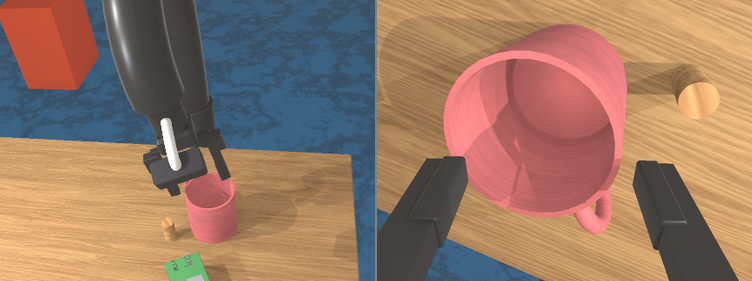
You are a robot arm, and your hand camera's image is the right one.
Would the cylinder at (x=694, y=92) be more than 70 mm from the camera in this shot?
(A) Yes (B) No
A
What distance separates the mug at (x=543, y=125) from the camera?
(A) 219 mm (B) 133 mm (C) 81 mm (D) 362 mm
A
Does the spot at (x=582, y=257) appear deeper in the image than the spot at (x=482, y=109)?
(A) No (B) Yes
B
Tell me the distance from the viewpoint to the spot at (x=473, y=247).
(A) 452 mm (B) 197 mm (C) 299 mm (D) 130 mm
C
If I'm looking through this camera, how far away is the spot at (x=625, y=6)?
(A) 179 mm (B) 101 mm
A
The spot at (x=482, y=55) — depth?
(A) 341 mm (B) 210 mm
B
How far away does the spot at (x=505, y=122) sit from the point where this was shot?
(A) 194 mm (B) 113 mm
A
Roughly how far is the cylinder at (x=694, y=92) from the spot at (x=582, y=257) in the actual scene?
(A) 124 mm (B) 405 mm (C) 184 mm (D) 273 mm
C
